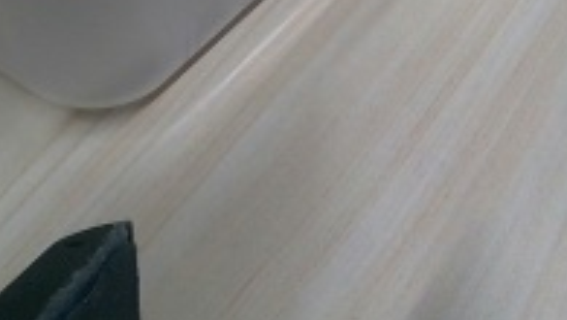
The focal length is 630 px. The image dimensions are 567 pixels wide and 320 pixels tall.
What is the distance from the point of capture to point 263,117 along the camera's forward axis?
17.2 cm

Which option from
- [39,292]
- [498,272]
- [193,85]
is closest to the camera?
[39,292]

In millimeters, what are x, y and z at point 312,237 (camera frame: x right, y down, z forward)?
(7, 19, 153)

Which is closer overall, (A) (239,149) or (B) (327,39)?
(A) (239,149)

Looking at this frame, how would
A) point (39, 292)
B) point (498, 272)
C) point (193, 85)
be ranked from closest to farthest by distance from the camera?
point (39, 292), point (498, 272), point (193, 85)

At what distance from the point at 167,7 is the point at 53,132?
0.047 metres

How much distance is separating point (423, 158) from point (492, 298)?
42 millimetres

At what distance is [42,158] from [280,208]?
61 millimetres

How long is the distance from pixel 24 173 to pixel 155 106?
3.7cm

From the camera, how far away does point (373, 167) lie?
165 mm

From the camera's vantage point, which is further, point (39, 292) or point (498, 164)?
point (498, 164)

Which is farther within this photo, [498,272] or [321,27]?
[321,27]

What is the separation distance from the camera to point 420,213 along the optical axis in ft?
0.517

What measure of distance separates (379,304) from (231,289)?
0.034 m

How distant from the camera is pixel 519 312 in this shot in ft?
0.470

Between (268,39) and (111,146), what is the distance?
5.6 centimetres

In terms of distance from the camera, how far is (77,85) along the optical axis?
15.2 cm

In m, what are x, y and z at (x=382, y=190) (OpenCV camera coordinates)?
(0.026, 0.008, 0.161)

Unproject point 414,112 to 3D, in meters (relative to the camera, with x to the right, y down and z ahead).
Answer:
(0.037, -0.013, 0.176)

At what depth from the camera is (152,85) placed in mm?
165

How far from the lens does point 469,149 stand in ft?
0.557

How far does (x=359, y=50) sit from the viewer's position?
0.189 meters

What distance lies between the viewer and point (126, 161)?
0.534 ft
